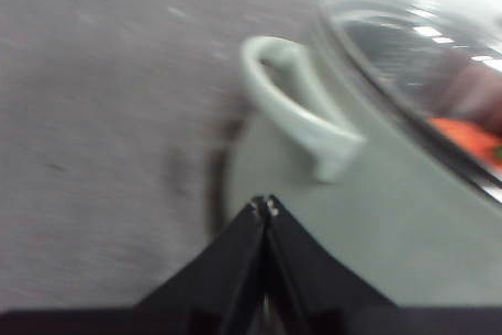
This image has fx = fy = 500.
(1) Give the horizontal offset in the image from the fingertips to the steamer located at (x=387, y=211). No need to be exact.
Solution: Lining my fingers up with the steamer located at (x=387, y=211) takes a sideways move of 0.05 m to the right.
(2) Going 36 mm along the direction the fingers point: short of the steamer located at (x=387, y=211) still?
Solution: Yes.
